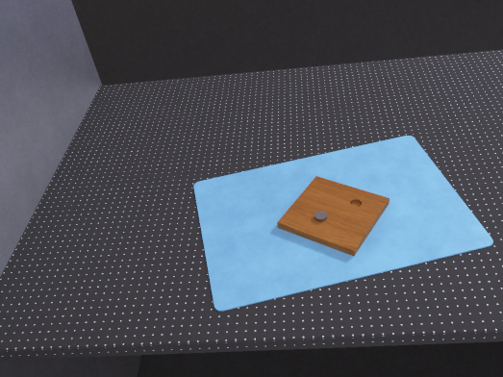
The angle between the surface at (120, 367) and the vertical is 0°.
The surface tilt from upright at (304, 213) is 90°.
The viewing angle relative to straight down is 50°.
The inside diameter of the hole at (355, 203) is 2.0 cm.
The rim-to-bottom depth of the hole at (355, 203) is 0.6 cm.
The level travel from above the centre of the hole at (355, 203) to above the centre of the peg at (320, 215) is 6.7 cm.
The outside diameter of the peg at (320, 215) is 2.1 cm.
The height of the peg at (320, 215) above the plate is 0.6 cm.
